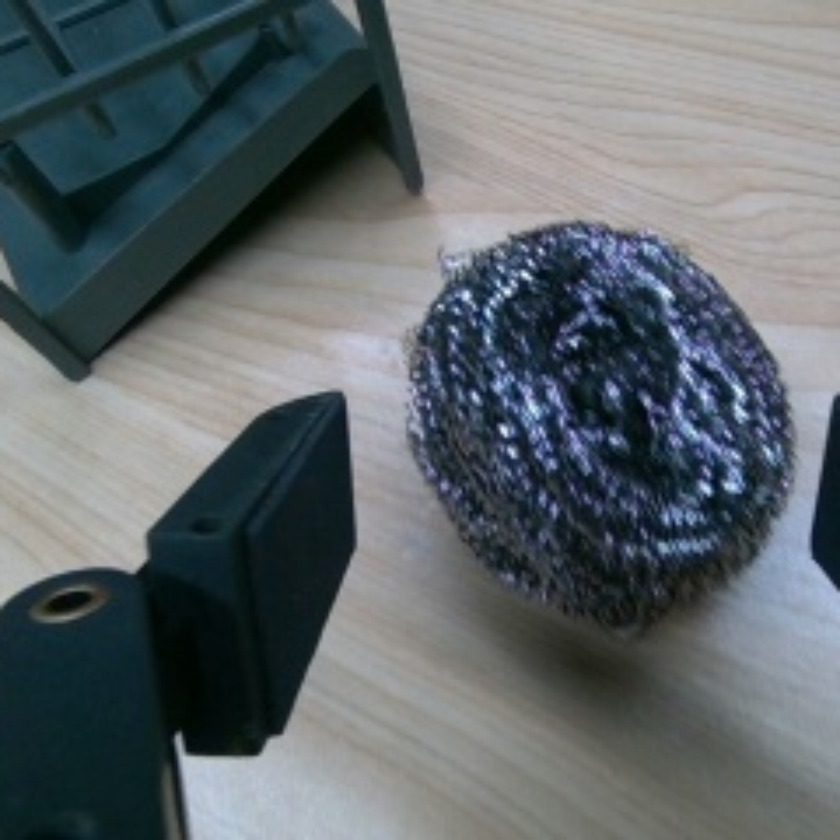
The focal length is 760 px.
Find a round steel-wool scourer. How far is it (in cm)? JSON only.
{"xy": [600, 425], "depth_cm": 10.9}
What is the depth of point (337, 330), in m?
0.173
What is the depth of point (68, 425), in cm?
16.6
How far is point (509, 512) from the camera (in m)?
0.111
